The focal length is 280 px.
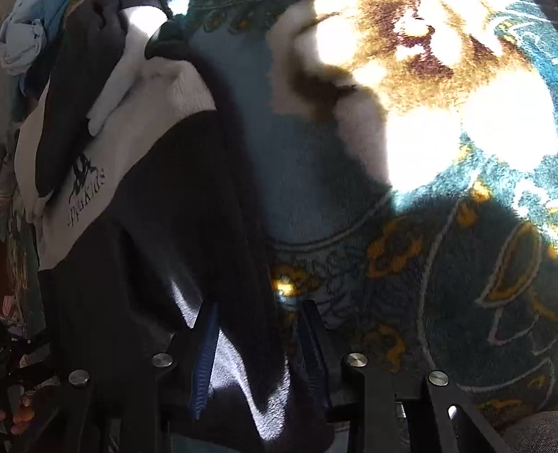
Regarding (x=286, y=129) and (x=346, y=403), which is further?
(x=286, y=129)

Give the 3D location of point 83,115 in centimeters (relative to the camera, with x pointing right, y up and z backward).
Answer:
(-19.1, 11.4, -21.4)

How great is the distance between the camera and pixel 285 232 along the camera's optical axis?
0.140 meters

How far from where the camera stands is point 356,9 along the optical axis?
11.6 centimetres

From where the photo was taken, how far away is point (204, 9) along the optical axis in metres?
0.169

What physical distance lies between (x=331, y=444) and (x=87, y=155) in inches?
12.50

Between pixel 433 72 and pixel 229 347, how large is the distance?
171 millimetres

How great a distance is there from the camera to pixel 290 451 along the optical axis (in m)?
0.124

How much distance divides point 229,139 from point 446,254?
0.128 meters

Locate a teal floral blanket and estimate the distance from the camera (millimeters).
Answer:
(484, 242), 95 millimeters

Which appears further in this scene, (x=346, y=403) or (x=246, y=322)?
(x=246, y=322)

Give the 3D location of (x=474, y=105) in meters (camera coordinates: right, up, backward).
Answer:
(0.087, 0.054, -0.093)

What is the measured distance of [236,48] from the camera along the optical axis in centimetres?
15.4

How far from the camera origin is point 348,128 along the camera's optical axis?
0.123 metres

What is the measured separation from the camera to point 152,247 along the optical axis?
16.2cm

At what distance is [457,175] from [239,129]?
0.380 ft

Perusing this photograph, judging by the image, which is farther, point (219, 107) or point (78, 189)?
point (78, 189)

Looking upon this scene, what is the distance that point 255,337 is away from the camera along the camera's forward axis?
133 mm
